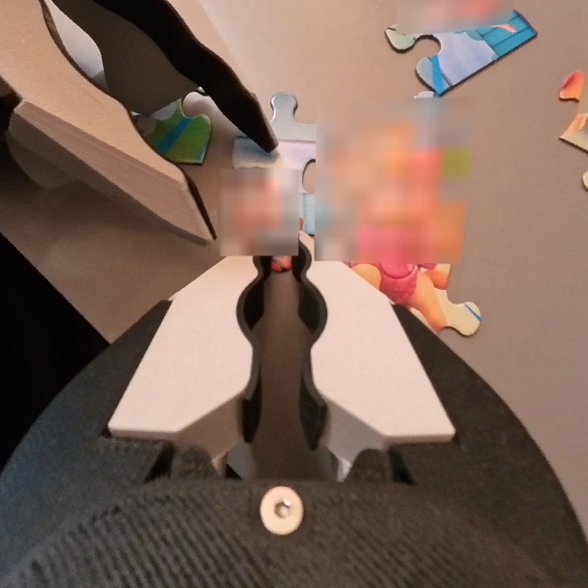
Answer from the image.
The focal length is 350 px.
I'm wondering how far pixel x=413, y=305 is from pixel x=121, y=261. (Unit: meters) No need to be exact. 0.13 meters
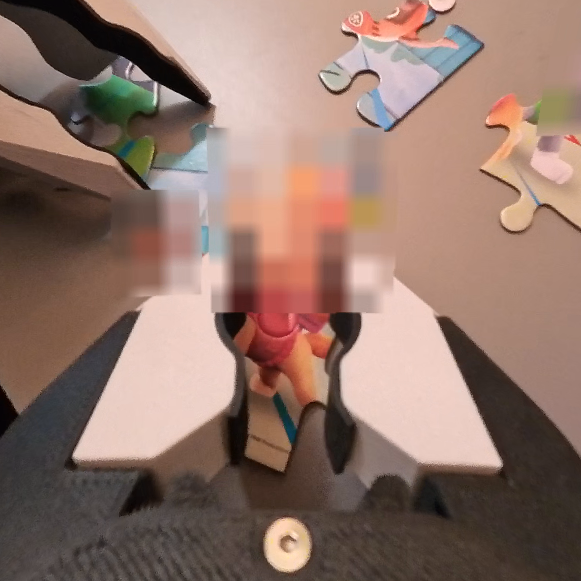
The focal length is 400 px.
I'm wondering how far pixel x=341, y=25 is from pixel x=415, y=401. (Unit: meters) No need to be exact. 0.18 meters
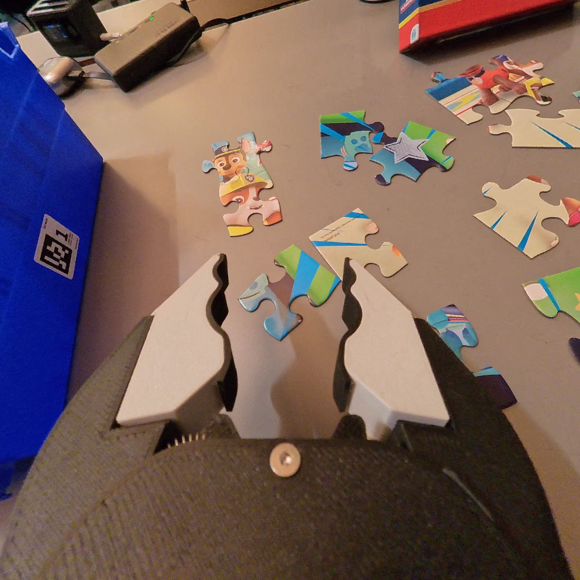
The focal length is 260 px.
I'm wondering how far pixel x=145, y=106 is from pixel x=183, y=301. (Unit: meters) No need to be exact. 0.32 meters
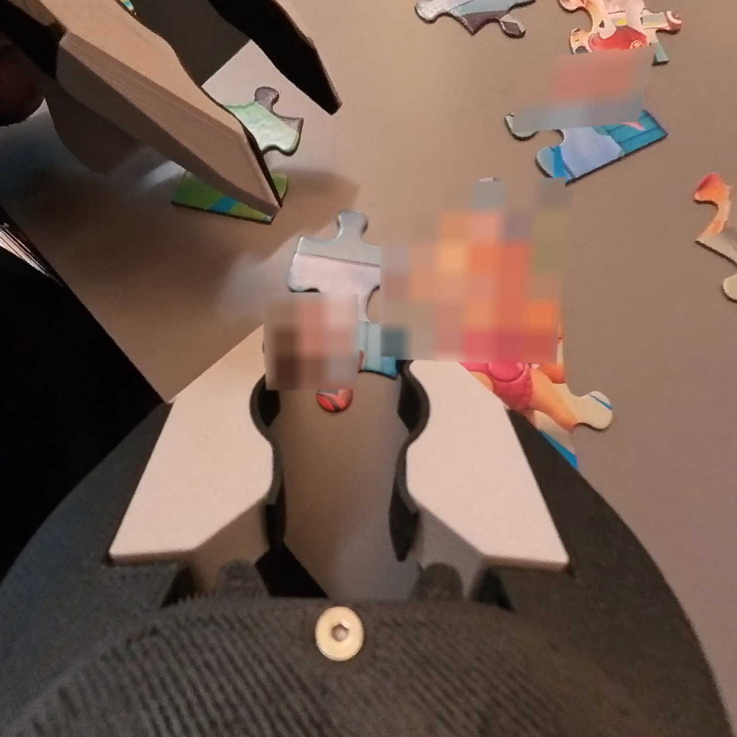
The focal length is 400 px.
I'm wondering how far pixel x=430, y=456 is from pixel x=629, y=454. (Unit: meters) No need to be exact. 0.11 meters
